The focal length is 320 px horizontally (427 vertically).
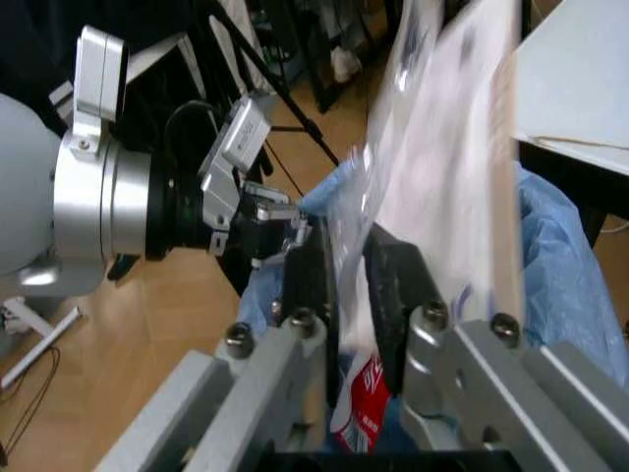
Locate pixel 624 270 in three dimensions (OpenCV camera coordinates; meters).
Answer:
(0.917, 0.081, 0.925)

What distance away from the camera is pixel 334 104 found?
2.153 meters

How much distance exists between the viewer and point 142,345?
1.564 m

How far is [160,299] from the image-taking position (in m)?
1.716

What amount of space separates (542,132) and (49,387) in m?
2.152

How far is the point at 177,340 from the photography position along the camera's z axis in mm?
1505

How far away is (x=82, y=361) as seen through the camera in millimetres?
1638

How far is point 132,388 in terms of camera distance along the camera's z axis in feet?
4.696

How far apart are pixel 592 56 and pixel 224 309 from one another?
57.25 inches

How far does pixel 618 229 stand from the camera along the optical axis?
98.6 centimetres

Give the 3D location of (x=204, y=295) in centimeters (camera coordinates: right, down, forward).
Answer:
(-55.1, 23.2, 161.8)

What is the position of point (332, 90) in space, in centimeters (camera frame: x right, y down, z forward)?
(13.2, -71.2, 209.9)

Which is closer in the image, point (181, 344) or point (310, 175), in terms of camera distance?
point (181, 344)

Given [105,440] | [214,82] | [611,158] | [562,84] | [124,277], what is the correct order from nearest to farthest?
[611,158]
[562,84]
[214,82]
[105,440]
[124,277]

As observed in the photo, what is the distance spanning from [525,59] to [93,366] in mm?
1940

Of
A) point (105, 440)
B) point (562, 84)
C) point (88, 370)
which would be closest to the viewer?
point (562, 84)

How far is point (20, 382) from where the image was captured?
169.7cm

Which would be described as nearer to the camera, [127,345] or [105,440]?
[105,440]

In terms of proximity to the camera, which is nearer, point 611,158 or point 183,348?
point 611,158

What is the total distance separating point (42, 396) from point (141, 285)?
0.598 metres

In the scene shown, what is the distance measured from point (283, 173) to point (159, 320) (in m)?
0.910

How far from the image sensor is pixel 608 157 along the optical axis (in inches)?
9.61

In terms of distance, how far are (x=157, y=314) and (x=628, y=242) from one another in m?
1.934
